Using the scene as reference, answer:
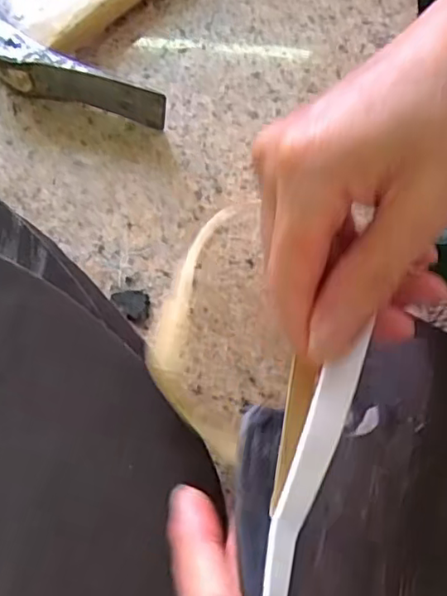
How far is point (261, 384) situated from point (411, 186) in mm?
111

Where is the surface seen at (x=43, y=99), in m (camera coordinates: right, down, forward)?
(-0.089, -0.098, 0.295)

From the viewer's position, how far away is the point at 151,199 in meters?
0.28

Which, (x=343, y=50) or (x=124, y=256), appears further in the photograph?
(x=343, y=50)

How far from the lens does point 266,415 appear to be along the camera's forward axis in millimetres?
221

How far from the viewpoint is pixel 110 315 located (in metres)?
0.24

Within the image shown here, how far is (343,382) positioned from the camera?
0.645ft

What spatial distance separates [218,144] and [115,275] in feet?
0.28

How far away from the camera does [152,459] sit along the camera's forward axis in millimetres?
225

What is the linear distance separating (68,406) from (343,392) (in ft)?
0.32

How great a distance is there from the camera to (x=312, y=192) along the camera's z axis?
0.18m

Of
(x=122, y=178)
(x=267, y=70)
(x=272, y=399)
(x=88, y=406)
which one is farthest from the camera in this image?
(x=267, y=70)

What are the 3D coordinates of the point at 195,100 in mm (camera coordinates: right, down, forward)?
(-14, -100, 305)

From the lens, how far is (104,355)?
0.23m

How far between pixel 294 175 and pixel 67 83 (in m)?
0.16

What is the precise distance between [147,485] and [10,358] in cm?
6.7

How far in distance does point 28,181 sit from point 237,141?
10.1 cm

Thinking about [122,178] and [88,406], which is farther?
[122,178]

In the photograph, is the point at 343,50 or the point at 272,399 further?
the point at 343,50

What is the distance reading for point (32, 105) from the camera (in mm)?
295

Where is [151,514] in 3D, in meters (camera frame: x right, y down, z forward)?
(-0.026, 0.076, 0.221)

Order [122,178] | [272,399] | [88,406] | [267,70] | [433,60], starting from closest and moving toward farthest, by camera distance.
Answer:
[433,60] → [88,406] → [272,399] → [122,178] → [267,70]

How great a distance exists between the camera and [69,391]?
0.22m
